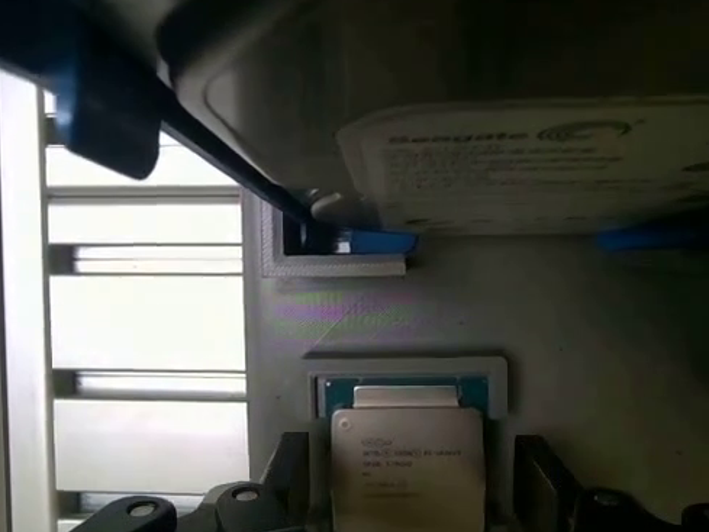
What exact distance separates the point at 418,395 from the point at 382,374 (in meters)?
0.011

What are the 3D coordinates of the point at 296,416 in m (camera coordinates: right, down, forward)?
(-0.017, 0.045, 0.168)

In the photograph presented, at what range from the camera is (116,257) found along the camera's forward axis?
0.594 feet

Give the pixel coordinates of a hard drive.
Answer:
(554, 151)

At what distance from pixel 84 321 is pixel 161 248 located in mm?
34

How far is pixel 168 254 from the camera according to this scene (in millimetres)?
179

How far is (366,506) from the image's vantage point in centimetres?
15.2

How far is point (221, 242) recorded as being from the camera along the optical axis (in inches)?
6.97

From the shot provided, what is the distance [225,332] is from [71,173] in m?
0.070

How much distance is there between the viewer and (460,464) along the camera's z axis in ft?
0.496

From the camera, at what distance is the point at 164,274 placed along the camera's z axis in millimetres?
179

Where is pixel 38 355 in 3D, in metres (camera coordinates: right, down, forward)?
(-0.101, 0.029, 0.182)

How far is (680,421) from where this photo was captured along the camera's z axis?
0.526ft

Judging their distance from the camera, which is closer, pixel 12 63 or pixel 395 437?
pixel 12 63

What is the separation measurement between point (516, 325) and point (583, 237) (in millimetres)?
32

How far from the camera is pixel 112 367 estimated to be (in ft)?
0.593

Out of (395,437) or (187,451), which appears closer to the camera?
(395,437)

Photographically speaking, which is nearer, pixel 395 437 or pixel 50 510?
pixel 395 437

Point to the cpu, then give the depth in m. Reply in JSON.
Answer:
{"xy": [408, 474], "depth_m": 0.152}
